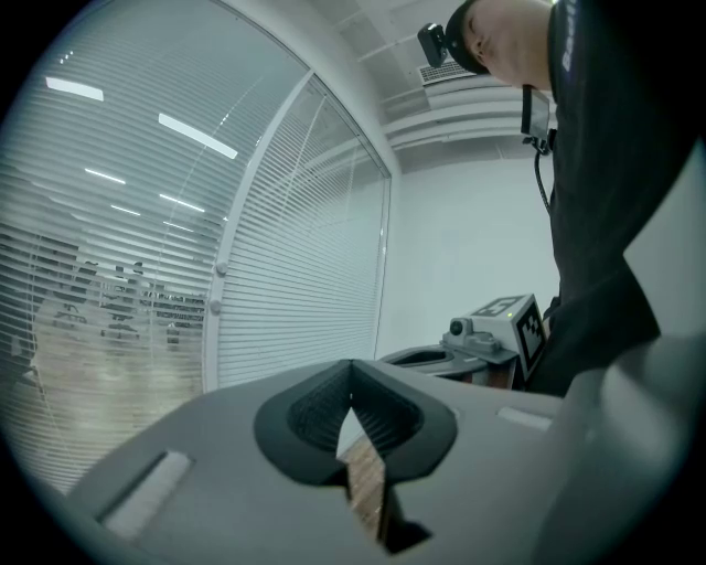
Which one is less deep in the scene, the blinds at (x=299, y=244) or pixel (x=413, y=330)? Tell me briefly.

The blinds at (x=299, y=244), it seems.

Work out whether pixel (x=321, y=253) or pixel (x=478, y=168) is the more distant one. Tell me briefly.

Pixel (x=478, y=168) is deeper.

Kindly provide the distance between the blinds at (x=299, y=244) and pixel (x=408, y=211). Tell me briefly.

About 41.8 in, straight-line.

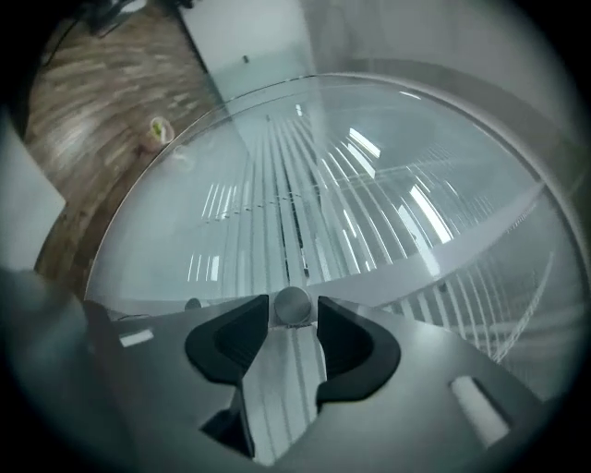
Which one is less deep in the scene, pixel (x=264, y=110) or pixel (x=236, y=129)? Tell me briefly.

Pixel (x=236, y=129), it seems.

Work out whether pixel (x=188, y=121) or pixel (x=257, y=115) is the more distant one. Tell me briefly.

Pixel (x=188, y=121) is deeper.

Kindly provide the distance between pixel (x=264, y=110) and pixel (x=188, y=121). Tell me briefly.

About 71.7 in, straight-line.

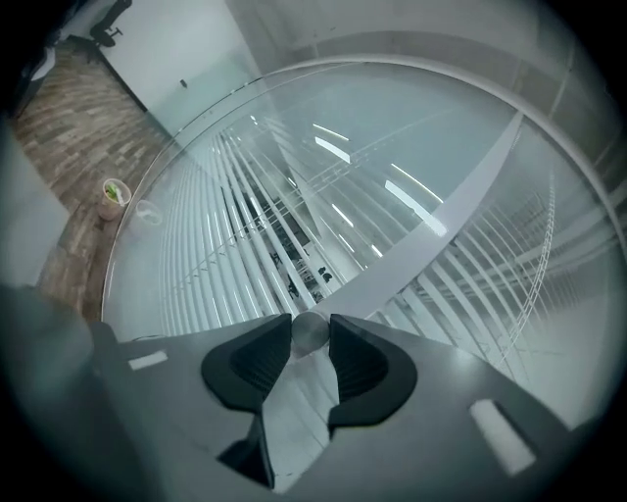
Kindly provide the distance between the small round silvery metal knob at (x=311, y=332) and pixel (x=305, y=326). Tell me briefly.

About 0.3 in, straight-line.

